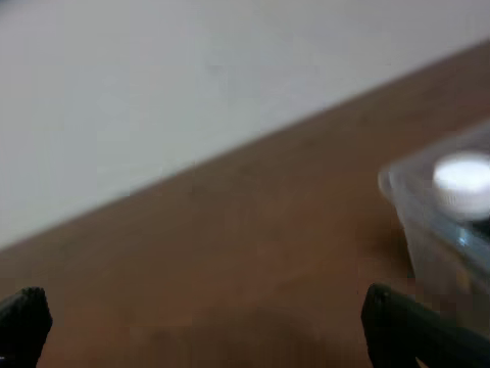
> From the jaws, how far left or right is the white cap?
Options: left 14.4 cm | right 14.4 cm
right 14.4 cm
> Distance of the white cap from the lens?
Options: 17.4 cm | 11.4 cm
17.4 cm
